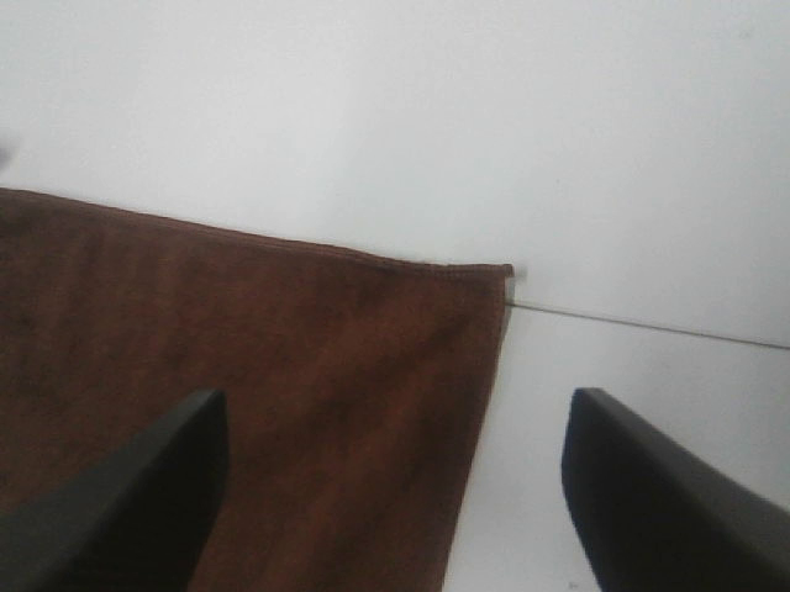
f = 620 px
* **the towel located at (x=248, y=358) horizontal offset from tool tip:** Left: 2.1 inches.
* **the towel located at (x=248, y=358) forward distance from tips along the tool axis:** 4.4 inches.
